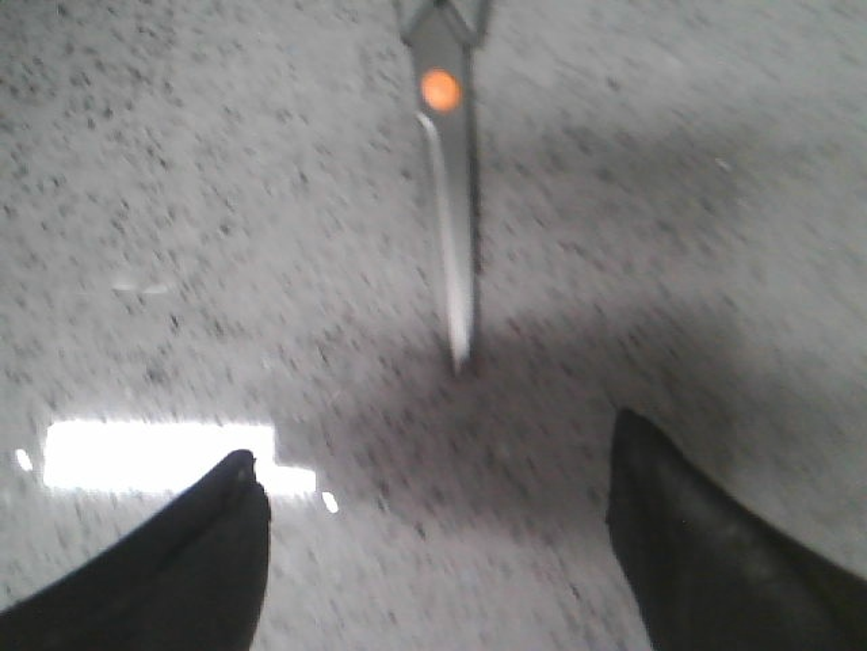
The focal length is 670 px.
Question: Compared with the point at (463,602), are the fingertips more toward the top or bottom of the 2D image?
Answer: Top

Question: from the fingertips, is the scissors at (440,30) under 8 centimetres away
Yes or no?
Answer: No

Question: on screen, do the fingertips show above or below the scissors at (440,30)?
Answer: Below

